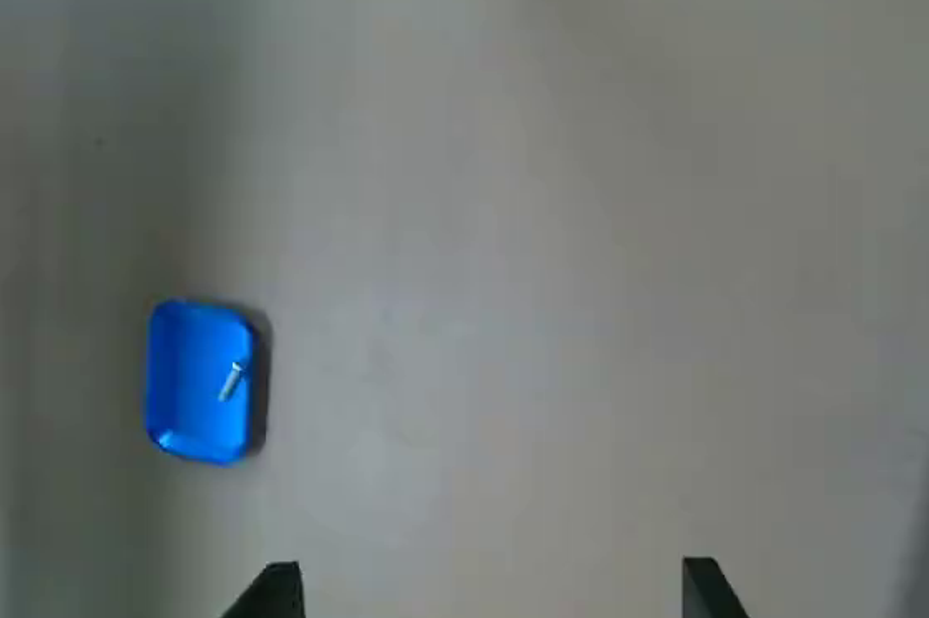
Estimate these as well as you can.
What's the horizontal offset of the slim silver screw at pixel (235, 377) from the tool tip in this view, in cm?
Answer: 19 centimeters to the left
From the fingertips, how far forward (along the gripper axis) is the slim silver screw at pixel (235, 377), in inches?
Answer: 11 inches
